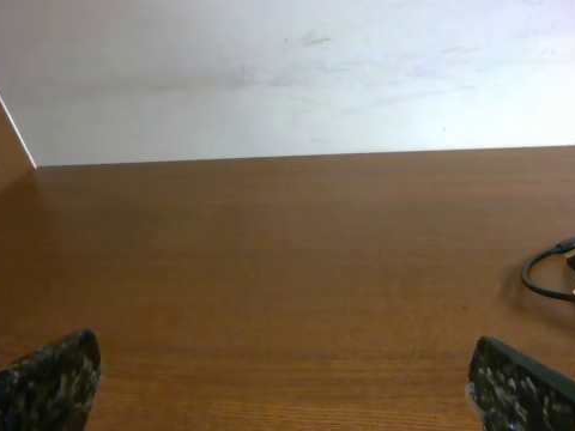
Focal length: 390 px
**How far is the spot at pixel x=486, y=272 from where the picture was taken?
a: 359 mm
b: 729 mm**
a: 359 mm

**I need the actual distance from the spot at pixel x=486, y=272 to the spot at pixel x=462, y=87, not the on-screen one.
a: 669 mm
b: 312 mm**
b: 312 mm

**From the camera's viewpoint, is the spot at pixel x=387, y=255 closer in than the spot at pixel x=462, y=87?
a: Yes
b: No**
a: Yes

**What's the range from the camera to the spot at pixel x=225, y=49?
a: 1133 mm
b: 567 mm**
b: 567 mm

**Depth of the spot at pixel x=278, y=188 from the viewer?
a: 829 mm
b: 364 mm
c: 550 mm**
c: 550 mm

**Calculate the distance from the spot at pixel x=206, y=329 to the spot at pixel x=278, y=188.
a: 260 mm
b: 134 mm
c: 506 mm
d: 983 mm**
a: 260 mm

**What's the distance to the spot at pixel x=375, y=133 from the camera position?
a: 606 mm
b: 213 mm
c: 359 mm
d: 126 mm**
a: 606 mm

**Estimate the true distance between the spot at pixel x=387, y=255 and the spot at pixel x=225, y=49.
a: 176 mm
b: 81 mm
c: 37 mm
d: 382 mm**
d: 382 mm

